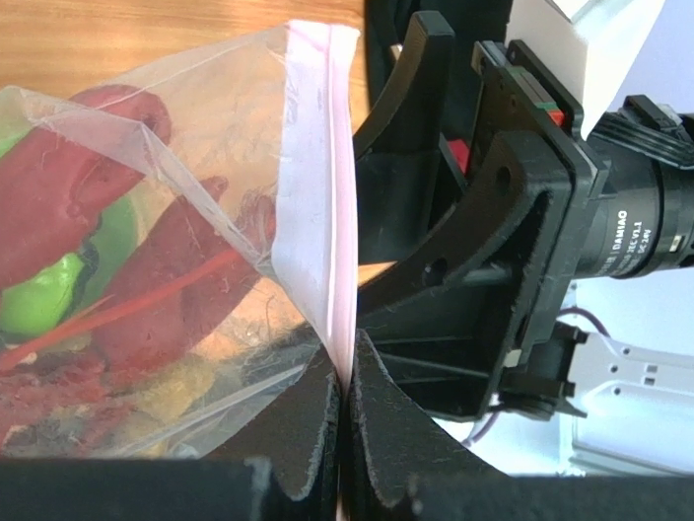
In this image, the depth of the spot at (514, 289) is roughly 20 cm.
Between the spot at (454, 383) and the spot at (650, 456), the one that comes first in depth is the spot at (454, 383).
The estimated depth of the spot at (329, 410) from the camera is 10 cm.
